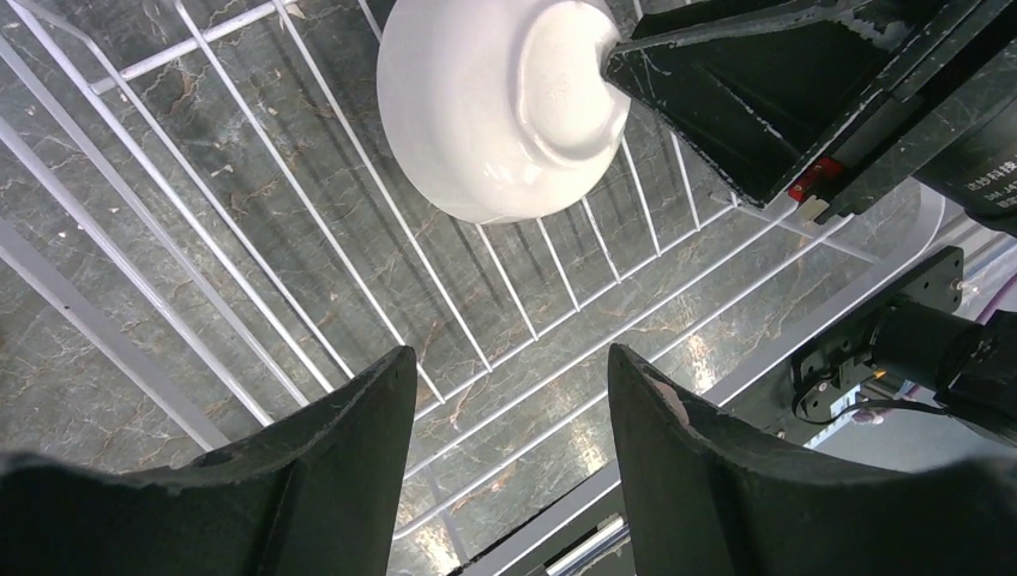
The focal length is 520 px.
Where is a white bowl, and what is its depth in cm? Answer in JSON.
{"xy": [503, 111], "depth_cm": 17.7}
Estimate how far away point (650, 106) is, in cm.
19.3
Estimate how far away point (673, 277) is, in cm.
34.5
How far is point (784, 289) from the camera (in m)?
0.39
